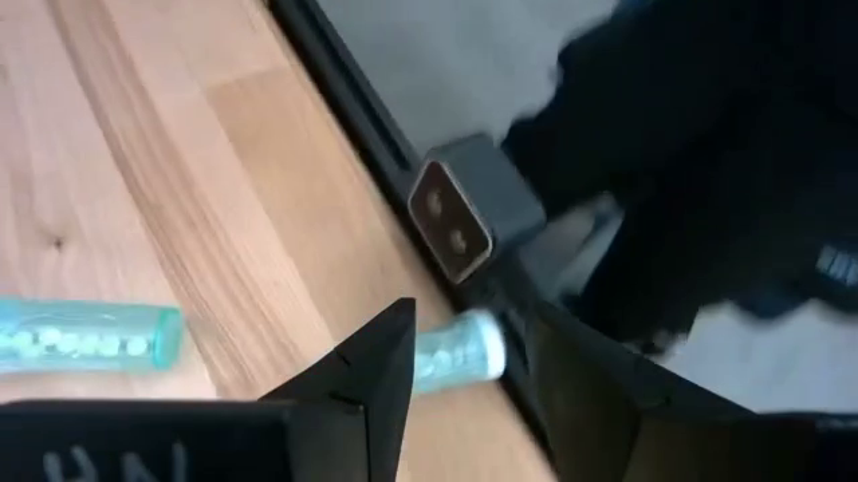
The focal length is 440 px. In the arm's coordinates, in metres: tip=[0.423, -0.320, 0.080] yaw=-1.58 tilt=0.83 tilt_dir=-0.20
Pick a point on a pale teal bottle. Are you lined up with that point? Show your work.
Pale teal bottle: at (457, 351)
Going straight down, the gripper lands at: (429, 365)
Error right in the image: about 0.011 m
Error up in the image: about 0.006 m
Image right, in the arm's axes = (cos(yaw), sin(yaw)) = (cos(-1.58), sin(-1.58)) = (-0.009, -1.000)
Image up, in the arm's axes = (-sin(yaw), cos(yaw)) = (1.000, -0.009)
Move = error right * image right + error up * image up = 0.011 * (-0.009, -1.000) + 0.006 * (1.000, -0.009) = (0.006, -0.011) m
Target = tip + move = (0.423, -0.320) + (0.006, -0.011) = (0.429, -0.331) m
Distance to move = sqrt(0.006^2 + (-0.011)^2) = 0.013 m
Lined up (within 0.02 m)? 0.013 < 0.02, so yes
